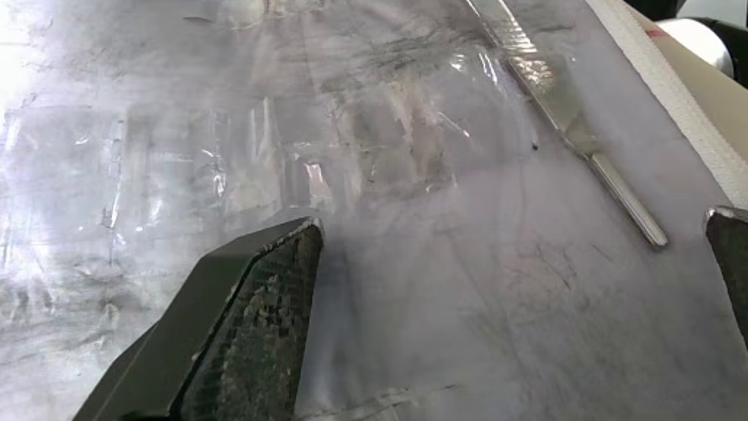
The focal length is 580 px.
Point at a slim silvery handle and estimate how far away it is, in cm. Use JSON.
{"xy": [600, 161], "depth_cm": 11.2}
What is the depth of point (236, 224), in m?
0.105
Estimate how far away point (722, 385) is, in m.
0.085
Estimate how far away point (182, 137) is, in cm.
11.8
